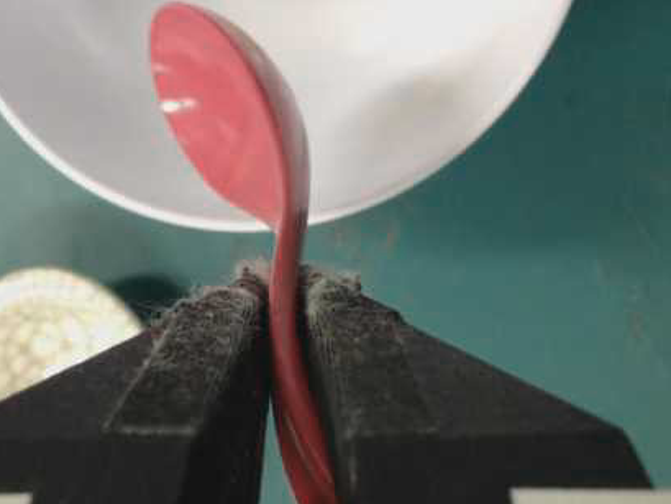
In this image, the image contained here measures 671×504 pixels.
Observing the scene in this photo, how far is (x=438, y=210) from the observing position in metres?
0.287

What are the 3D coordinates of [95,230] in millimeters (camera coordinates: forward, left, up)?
(307, 69, 6)

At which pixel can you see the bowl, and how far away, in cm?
(473, 22), 24.9 cm

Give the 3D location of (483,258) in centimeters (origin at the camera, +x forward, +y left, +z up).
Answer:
(28.6, -3.9, -0.2)

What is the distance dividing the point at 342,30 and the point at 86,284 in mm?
95

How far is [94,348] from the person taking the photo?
0.975 ft

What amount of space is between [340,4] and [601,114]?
7.3cm

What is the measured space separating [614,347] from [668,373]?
0.59 inches

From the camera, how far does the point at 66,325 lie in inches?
11.59

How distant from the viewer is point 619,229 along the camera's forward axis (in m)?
0.279

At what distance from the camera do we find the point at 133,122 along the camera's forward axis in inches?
10.13

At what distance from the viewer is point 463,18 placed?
253mm

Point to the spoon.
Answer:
(235, 119)

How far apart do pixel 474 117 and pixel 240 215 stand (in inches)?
2.17

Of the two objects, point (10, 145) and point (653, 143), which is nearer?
point (653, 143)

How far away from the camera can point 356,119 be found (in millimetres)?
263

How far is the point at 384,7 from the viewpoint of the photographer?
0.898 ft

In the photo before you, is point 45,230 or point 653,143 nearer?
point 653,143
